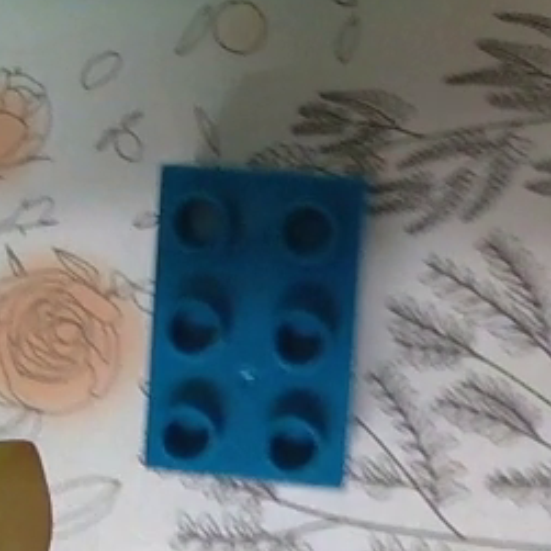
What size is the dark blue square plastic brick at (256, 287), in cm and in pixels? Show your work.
Real size ≈ 4.7 cm
Edge pixels: (244, 477), (264, 173)
Size in pixels = sqrt((264 - 244)^2 + (477 - 173)^2) = 305 px
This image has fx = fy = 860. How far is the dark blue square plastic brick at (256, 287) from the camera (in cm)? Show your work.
Depth = focal length * real size / size in pixels = 860 * 4.7 / 305 = 13.3 cm
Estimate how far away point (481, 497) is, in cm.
14.6
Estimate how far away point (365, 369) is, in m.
0.147
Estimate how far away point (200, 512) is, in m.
0.152
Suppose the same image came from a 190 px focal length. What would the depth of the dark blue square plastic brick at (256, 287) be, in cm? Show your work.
Depth = focal length * real size / size in pixels = 190 * 4.7 / 305 = 2.9 cm
